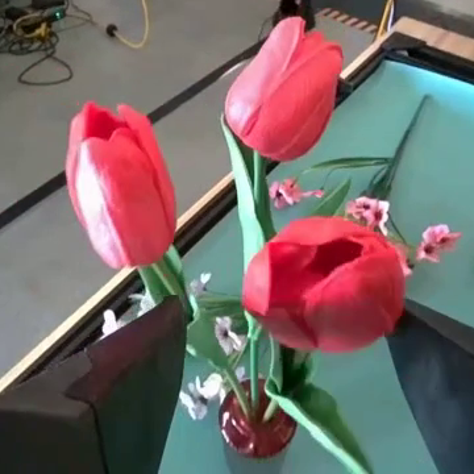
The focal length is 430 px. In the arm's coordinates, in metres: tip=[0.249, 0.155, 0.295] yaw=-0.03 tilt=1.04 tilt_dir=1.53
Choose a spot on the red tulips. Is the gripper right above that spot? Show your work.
Red tulips: pixel (283, 112)
Going straight down, the gripper lands at: (290, 315)
Error right in the picture ≈ 0.001 m
Error up in the picture ≈ 0.067 m
Picture right, in the arm's axes = (cos(yaw), sin(yaw)) = (cos(-0.03), sin(-0.03)) = (1.000, -0.030)
Picture up, in the arm's axes = (-sin(yaw), cos(yaw)) = (0.030, 1.000)
Move = error right · picture right + error up · picture up = 0.001 · (1.000, -0.030) + 0.067 · (0.030, 1.000) = (0.003, 0.067) m
Target = tip + move = (0.249, 0.155) + (0.003, 0.067) = (0.252, 0.222) m
Distance to move = √(0.003² + 0.067²) = 0.067 m
Lined up (within 0.02 m)? 0.067 ≥ 0.02, so no
